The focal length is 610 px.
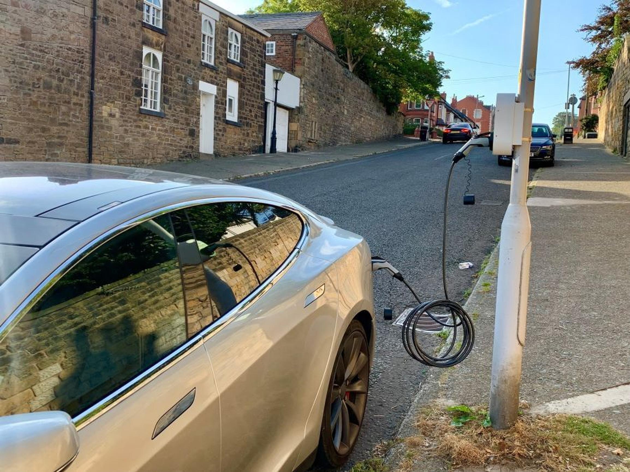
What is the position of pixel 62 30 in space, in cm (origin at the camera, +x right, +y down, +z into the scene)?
(-662, -541, 1609)

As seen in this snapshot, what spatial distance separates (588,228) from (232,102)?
18.1 meters

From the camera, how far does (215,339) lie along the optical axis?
7.39ft

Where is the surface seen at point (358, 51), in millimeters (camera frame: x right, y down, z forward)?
(2880, -12312, 40969)

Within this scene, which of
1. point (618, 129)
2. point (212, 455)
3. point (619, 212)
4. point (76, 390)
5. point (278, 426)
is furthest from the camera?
point (618, 129)

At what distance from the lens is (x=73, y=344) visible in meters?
1.83

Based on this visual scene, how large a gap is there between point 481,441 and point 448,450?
0.20 m

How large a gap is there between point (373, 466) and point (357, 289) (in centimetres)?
95

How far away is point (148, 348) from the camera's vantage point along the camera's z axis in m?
2.03

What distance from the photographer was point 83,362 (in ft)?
5.98

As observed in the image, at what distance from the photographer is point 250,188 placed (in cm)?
310

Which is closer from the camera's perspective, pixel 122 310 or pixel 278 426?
pixel 122 310

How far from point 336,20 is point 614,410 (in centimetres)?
3997

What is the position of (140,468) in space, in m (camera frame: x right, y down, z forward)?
(-0.51, 0.68, 1.80)

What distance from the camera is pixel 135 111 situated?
1898 centimetres

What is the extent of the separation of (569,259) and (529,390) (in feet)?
13.2

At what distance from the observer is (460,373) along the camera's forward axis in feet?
14.4

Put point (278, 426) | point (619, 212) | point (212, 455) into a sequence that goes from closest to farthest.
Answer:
1. point (212, 455)
2. point (278, 426)
3. point (619, 212)

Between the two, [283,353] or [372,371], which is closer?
[283,353]

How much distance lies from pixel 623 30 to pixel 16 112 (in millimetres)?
30602

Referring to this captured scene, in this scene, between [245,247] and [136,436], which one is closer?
[136,436]

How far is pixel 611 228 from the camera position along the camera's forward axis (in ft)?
31.1

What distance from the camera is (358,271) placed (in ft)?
11.6
